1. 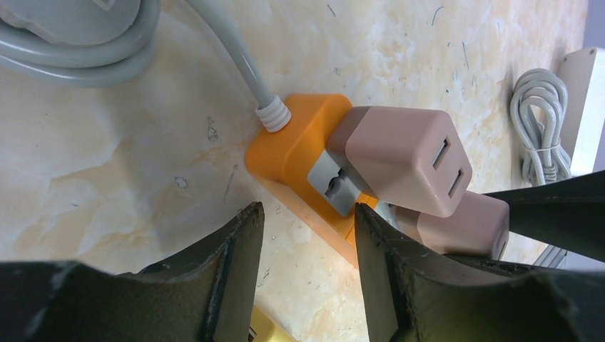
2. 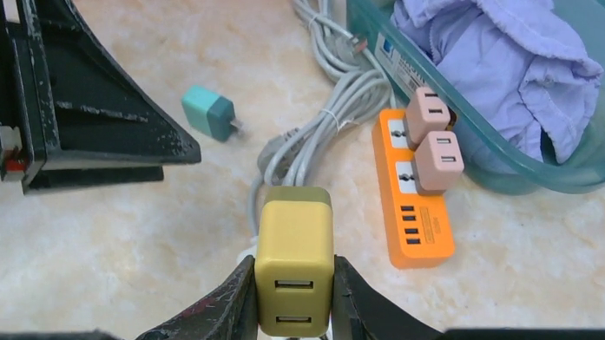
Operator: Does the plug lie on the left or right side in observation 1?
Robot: right
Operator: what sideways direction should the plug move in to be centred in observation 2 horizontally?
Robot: right
